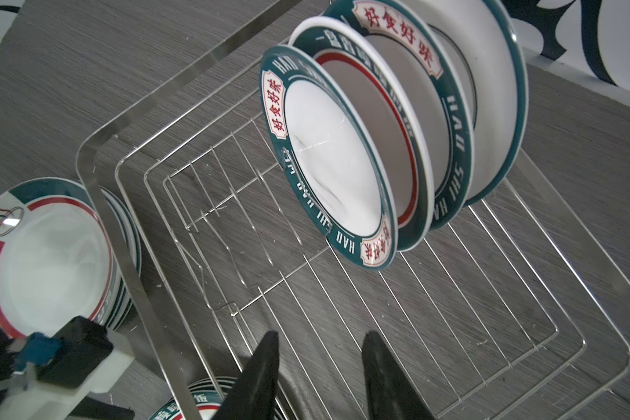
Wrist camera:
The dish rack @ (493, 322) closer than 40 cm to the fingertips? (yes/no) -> Yes
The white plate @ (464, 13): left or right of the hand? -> right
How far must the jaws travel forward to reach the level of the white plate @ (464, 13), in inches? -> 4.1
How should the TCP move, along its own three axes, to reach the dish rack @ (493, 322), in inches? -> 7.6 to the right; 5.9 down; 4.9 forward
